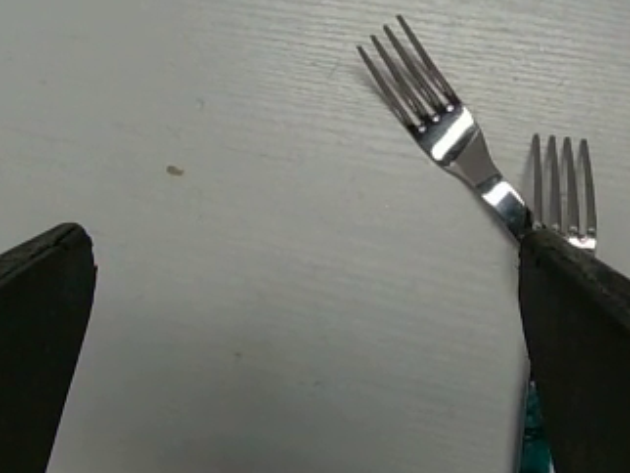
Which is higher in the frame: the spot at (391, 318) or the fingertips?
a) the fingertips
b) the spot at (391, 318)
a
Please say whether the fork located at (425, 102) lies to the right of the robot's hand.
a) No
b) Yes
b
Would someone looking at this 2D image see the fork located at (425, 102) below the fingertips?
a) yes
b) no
b
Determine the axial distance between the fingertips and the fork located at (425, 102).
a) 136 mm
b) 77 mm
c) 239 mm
a
